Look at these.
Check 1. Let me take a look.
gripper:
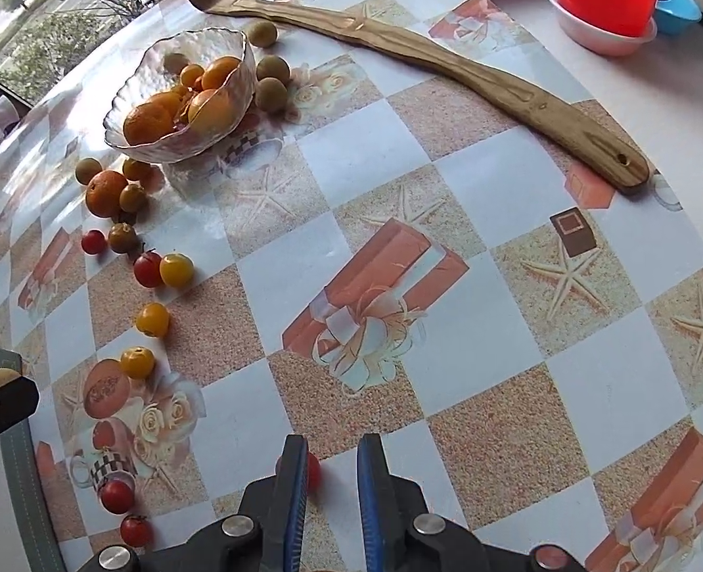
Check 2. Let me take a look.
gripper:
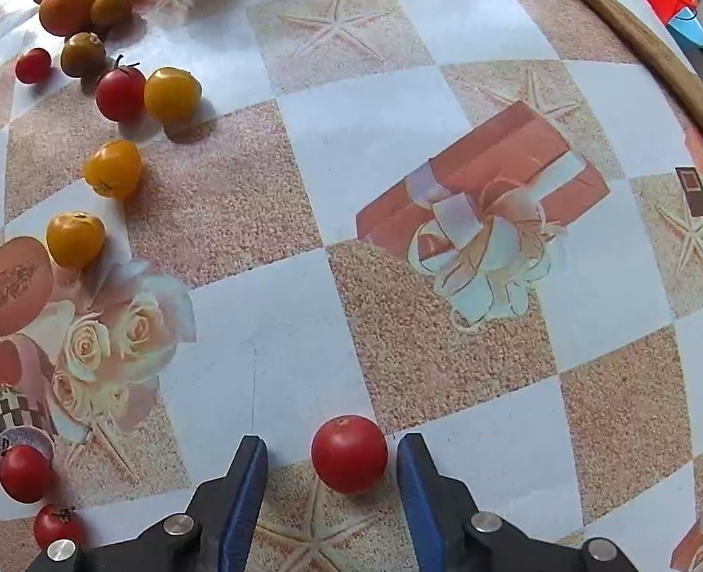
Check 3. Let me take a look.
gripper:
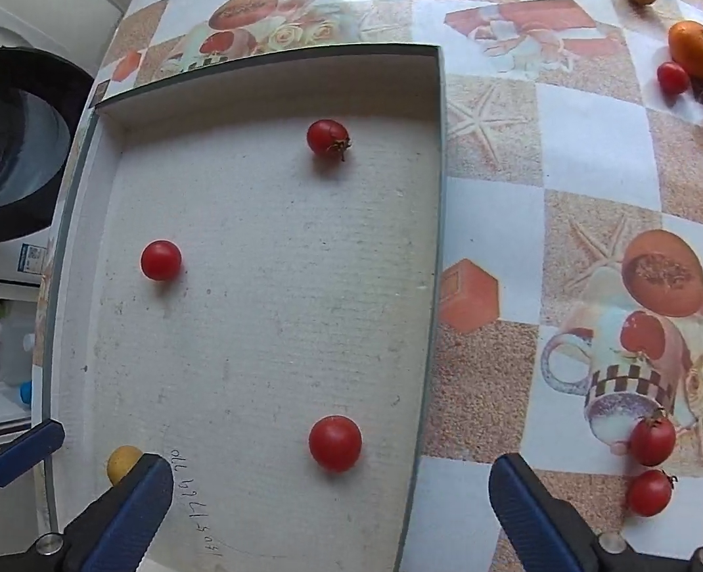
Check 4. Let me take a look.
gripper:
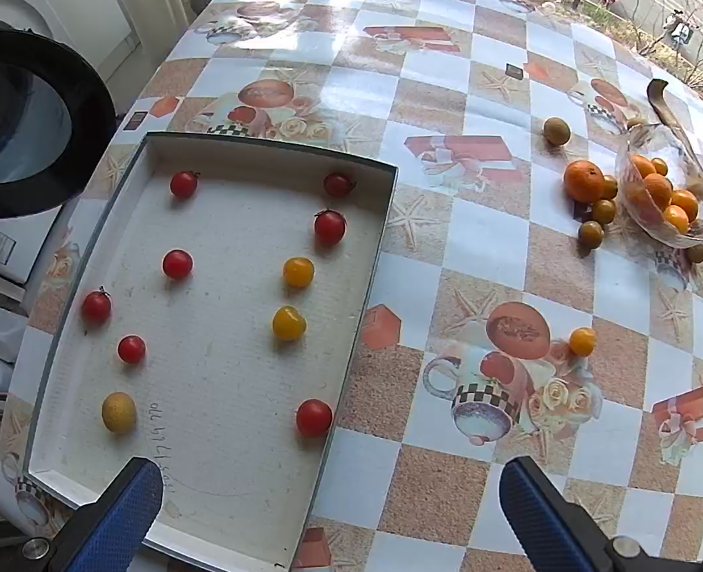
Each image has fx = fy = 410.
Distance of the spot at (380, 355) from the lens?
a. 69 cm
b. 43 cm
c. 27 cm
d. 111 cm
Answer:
c
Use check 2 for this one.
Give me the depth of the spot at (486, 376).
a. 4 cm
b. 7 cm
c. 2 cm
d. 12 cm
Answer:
d
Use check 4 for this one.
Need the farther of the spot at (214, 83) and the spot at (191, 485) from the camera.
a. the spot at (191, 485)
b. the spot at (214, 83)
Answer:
b
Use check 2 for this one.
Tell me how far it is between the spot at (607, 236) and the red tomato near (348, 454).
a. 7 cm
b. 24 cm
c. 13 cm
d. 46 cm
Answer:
c
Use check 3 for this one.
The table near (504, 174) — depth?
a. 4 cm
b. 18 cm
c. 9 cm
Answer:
b
